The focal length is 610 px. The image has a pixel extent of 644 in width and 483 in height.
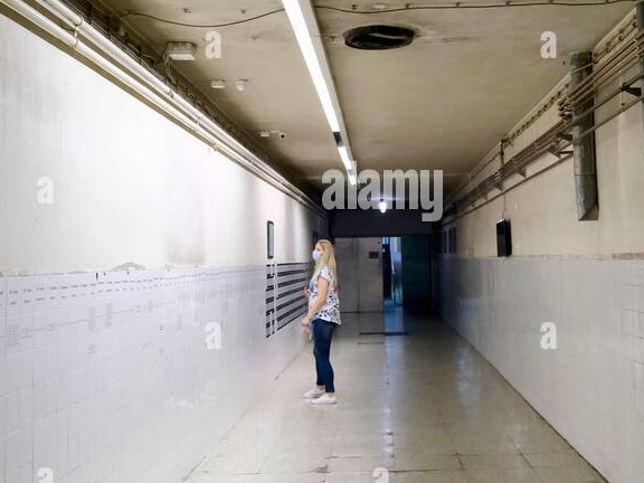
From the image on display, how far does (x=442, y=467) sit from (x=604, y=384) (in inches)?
49.7

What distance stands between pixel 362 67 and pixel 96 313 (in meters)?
2.69

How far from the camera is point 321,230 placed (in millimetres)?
14313

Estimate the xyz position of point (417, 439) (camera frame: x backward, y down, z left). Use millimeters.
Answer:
(-4934, 1613, -806)

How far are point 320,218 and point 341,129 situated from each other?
7872mm

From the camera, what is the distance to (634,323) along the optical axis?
11.2 feet

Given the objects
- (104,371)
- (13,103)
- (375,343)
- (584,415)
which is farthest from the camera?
(375,343)

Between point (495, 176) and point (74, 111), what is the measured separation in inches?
216

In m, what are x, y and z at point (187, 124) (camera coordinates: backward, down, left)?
(-4.54, -0.84, 0.93)

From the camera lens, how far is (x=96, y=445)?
3.05 meters

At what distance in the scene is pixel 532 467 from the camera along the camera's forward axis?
4200mm

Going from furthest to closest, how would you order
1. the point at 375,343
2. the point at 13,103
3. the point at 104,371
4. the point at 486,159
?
the point at 375,343, the point at 486,159, the point at 104,371, the point at 13,103

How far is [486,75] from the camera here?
485 centimetres

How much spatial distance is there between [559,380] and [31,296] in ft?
13.2

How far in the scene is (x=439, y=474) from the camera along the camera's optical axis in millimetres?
4122

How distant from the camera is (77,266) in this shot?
294 centimetres

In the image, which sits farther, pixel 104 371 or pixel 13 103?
pixel 104 371

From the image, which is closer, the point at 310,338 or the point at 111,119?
the point at 111,119

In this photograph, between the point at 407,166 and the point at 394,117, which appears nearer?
the point at 394,117

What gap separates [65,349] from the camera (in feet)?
9.16

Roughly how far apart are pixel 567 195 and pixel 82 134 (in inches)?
141

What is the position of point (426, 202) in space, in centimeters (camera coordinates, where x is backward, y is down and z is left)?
(-1368, -87, -244)

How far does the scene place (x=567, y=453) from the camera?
14.7ft
